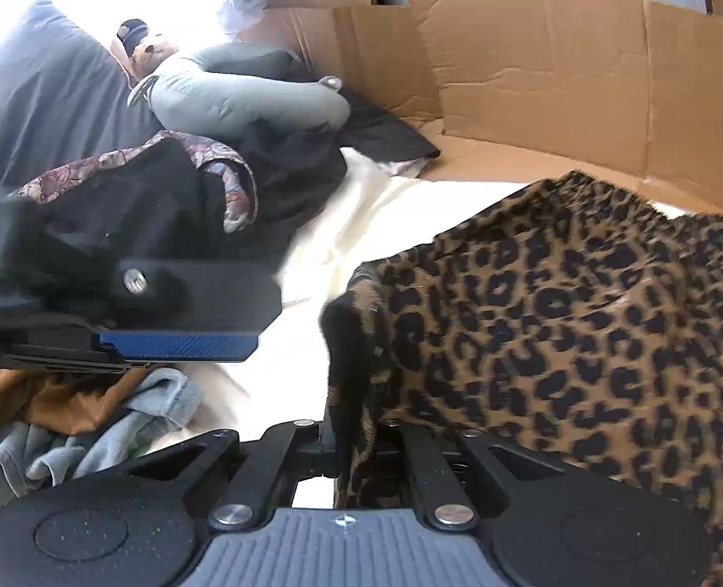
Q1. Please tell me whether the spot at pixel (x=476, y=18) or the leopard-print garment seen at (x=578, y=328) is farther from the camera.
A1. spot at pixel (x=476, y=18)

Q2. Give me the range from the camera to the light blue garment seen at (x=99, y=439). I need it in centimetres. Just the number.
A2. 23.3

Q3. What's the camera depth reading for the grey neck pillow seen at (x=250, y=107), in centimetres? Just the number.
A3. 36.1

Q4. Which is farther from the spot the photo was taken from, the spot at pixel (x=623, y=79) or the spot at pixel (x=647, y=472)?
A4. spot at pixel (x=623, y=79)

